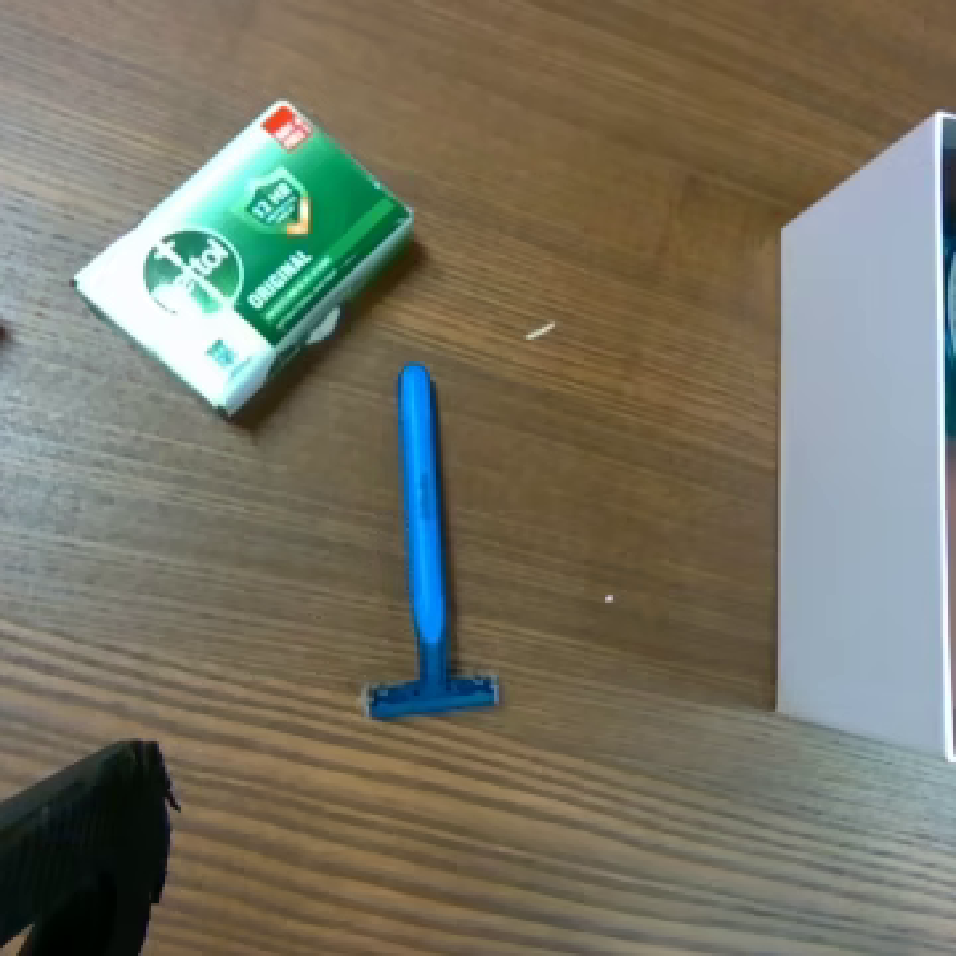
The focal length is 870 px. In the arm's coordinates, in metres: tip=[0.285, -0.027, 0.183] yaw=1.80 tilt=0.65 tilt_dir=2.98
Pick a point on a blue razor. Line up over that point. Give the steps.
Blue razor: at (434, 694)
Spot straight below the gripper: (413, 664)
Gap right in the picture ~ 0.007 m
Gap up in the picture ~ -0.009 m
Picture right, in the arm's axes = (cos(yaw), sin(yaw)) = (cos(1.80), sin(1.80)) = (-0.227, 0.974)
Picture up, in the arm's axes = (-sin(yaw), cos(yaw)) = (-0.974, -0.227)
Move = gap right * picture right + gap up * picture up = 0.007 * (-0.227, 0.974) + (-0.009) * (-0.974, -0.227) = (0.007, 0.009) m
Goal = tip + move = (0.285, -0.027) + (0.007, 0.009) = (0.292, -0.018) m
Distance to move = sqrt(0.007**2 + 0.009**2) = 0.011 m
Lined up before the move (within 0.02 m)? 0.011 < 0.02, so yes
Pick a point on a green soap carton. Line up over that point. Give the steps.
Green soap carton: at (227, 280)
Spot straight below the gripper: (413, 664)
Gap right in the picture ~ -0.061 m
Gap up in the picture ~ 0.113 m
Picture right, in the arm's axes = (cos(yaw), sin(yaw)) = (cos(1.80), sin(1.80)) = (-0.227, 0.974)
Picture up, in the arm's axes = (-sin(yaw), cos(yaw)) = (-0.974, -0.227)
Move = gap right * picture right + gap up * picture up = -0.061 * (-0.227, 0.974) + 0.113 * (-0.974, -0.227) = (-0.096, -0.085) m
Goal = tip + move = (0.285, -0.027) + (-0.096, -0.085) = (0.189, -0.112) m
Distance to move = sqrt((-0.096)**2 + (-0.085)**2) = 0.128 m
Lined up before the move (within 0.02 m)? 0.128 >= 0.02, so no
